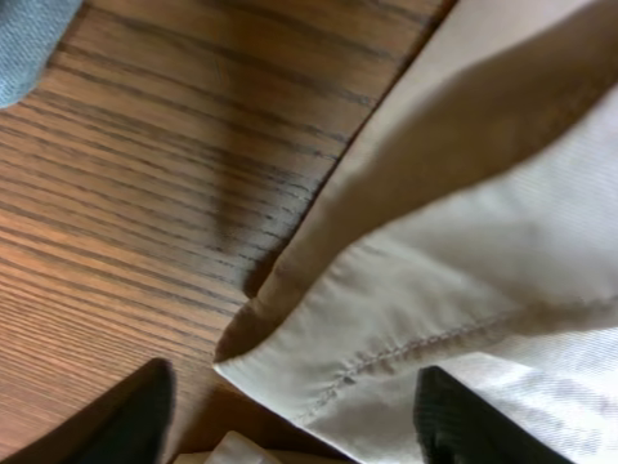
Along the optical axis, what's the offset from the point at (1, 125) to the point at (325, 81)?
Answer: About -2.1 cm.
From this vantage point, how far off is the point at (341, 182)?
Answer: About 8.8 cm.
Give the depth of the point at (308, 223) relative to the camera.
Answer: About 9.6 cm.
